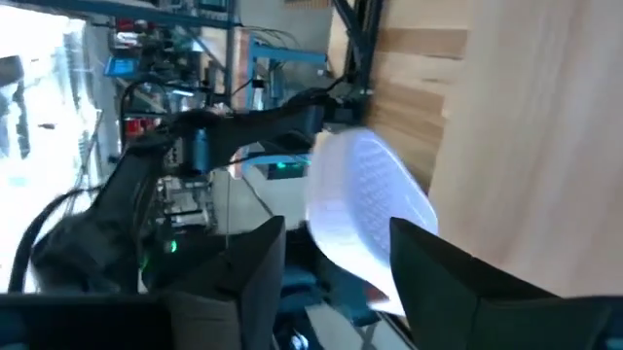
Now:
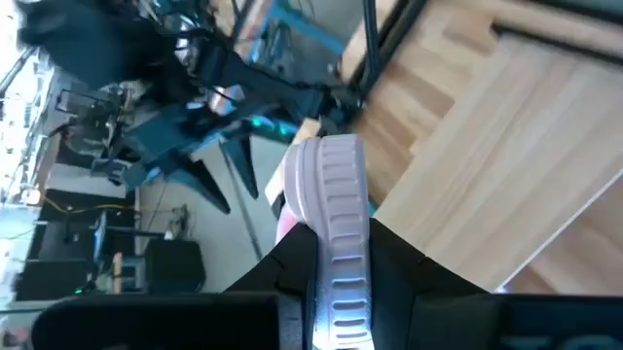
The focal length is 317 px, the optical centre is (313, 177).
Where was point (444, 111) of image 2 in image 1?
[462, 50]
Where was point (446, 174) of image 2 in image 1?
[502, 109]
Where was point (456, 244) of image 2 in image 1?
[565, 200]
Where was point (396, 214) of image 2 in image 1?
[455, 193]
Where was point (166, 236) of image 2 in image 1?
hidden
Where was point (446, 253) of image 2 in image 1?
[555, 219]
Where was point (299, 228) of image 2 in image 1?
on the gripper
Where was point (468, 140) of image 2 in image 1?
[514, 48]
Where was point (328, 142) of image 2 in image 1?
moved
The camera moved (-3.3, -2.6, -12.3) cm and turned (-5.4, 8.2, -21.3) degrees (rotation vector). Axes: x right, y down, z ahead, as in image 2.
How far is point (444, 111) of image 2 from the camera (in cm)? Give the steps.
Match in image 1: (462, 50)
Lens distortion: small
Corrected for the turn = (462, 50) rotated by (5.4, -8.2, 21.3) degrees = (454, 78)
Parallax in y = 78 - 111 = -33 px
Pixels from centre = 78 - 177 = -99 px
Depth = (focal length * move down - pixels from centre * move ahead) / parallax = (317 * (-2.6) - (-99) * (-12.3)) / (-33) = (-824.2 - 1217.7) / (-33) = -2041.9 / (-33) = 61.9 cm
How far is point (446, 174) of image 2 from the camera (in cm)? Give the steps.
Match in image 1: (502, 109)
Lens distortion: small
Corrected for the turn = (502, 109) rotated by (5.4, -8.2, 21.3) degrees = (464, 146)
Parallax in y = 146 - 174 = -28 px
Pixels from centre = 146 - 177 = -31 px
Depth = (focal length * move down - pixels from centre * move ahead) / parallax = (317 * (-2.6) - (-31) * (-12.3)) / (-28) = (-824.2 - 381.3) / (-28) = -1205.5 / (-28) = 43.1 cm
